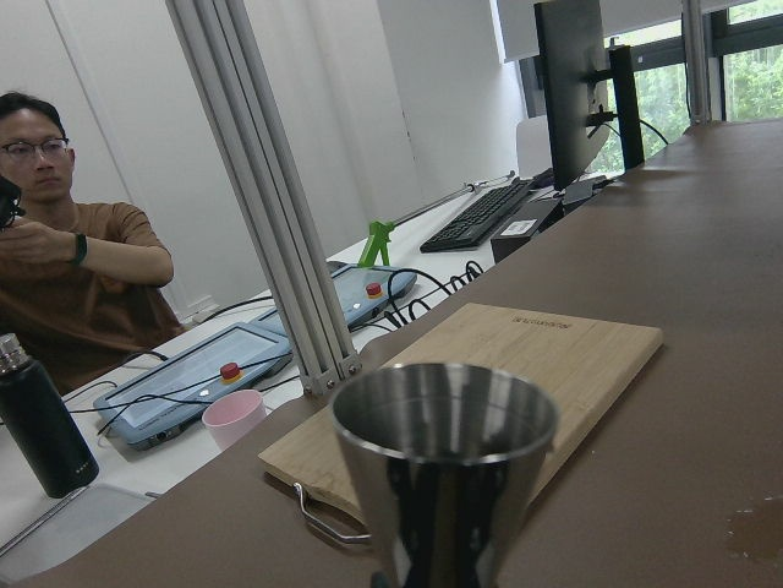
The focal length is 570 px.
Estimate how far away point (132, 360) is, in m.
1.16
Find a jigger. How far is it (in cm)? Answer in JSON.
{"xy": [447, 441], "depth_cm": 20.2}
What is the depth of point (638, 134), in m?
1.18
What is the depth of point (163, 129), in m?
2.41
